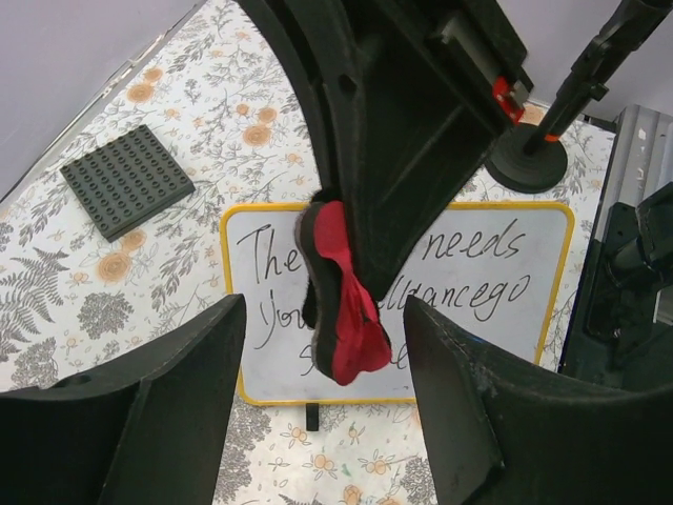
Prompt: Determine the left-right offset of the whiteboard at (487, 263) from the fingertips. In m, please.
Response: 0.140 m right

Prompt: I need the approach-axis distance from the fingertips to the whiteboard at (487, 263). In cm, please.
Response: About 14.6 cm

